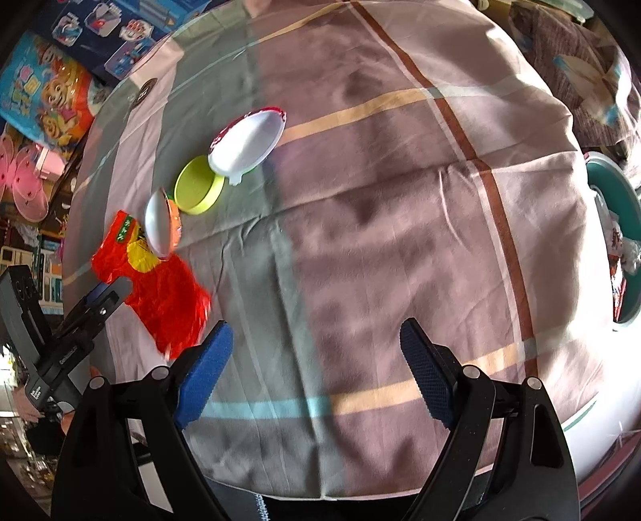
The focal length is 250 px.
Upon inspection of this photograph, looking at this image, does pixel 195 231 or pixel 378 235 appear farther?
pixel 195 231

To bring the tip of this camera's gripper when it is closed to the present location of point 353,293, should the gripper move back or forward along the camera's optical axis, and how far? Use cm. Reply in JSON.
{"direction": "forward", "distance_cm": 2.5}

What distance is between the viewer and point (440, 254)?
14.0 cm

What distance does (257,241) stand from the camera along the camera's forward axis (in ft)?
0.59

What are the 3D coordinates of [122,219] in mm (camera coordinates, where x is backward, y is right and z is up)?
(-224, -232, 47)

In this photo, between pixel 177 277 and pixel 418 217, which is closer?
pixel 418 217

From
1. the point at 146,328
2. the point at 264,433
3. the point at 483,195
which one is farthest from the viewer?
the point at 146,328

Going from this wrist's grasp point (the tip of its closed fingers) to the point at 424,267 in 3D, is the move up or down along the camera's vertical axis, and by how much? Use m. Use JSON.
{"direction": "up", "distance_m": 0.031}

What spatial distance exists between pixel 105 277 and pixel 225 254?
18.1cm

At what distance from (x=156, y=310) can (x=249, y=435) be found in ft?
0.44

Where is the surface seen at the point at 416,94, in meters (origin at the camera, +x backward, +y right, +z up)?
(-0.156, 0.080, 0.134)

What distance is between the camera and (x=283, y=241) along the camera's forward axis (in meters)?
0.17

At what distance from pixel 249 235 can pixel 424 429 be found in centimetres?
18.8

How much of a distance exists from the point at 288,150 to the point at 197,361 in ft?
0.55

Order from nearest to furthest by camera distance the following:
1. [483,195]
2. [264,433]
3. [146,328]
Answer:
[483,195] → [264,433] → [146,328]

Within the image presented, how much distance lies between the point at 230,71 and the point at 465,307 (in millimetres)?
350

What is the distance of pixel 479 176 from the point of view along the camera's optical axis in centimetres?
12.9

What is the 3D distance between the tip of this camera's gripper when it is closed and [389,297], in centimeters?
4.9

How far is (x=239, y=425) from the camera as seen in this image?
163mm

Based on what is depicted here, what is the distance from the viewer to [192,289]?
0.18m

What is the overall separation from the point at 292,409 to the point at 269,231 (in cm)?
13.2

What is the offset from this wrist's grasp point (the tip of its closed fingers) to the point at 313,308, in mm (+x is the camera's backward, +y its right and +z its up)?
(-31, -3, 4)

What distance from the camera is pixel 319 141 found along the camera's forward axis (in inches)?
7.00

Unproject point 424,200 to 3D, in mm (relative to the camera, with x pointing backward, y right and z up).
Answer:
(-144, 68, 37)

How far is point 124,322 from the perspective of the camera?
22.0cm

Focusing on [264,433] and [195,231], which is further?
[195,231]

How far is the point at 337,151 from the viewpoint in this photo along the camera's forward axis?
0.564ft
